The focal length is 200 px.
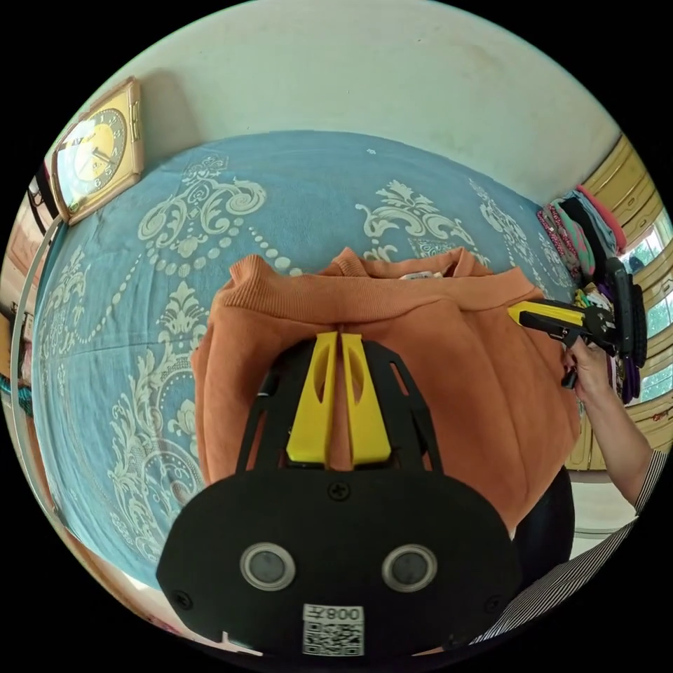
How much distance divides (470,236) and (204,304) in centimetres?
63.4

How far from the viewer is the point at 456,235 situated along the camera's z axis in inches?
15.86

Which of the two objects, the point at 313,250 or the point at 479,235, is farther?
the point at 479,235

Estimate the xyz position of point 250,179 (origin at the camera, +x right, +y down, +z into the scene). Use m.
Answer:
(-0.212, -0.393, 0.347)

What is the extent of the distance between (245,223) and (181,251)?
0.449 ft

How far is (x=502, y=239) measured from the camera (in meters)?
0.469

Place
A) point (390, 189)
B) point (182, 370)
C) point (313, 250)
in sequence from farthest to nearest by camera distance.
point (390, 189), point (313, 250), point (182, 370)

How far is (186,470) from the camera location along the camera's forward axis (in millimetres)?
196

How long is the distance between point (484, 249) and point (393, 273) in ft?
1.145

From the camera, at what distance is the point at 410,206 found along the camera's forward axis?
397mm

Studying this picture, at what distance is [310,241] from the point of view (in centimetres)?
31.8

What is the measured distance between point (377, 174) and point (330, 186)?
167mm

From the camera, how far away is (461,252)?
0.318 meters

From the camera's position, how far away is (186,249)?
28.2 cm

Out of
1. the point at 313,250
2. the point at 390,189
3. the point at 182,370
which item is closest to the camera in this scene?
the point at 182,370

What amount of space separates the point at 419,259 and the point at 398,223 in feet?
0.334

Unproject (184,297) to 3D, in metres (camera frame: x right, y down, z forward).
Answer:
(-0.256, -0.076, 0.261)

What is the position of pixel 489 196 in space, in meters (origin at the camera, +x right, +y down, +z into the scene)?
(0.674, -0.654, 0.567)

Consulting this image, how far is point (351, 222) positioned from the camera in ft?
1.137

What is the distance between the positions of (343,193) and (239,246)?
258 millimetres

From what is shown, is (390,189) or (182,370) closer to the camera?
(182,370)

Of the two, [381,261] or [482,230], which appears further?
[482,230]

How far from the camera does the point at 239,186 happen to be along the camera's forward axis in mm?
338
